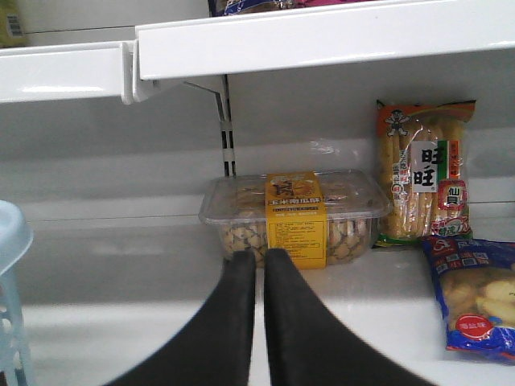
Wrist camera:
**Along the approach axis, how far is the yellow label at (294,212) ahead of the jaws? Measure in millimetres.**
331

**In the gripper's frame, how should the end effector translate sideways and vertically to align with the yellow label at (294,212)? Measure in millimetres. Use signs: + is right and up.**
[46, -137]

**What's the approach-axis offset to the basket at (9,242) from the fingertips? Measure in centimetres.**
10.3

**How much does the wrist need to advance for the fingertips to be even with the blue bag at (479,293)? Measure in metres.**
0.231

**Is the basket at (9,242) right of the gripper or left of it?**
left

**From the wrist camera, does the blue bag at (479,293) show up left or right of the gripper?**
right

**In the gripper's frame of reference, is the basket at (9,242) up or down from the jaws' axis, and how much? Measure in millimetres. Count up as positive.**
-45

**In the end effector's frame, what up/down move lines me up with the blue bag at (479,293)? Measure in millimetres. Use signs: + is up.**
-179

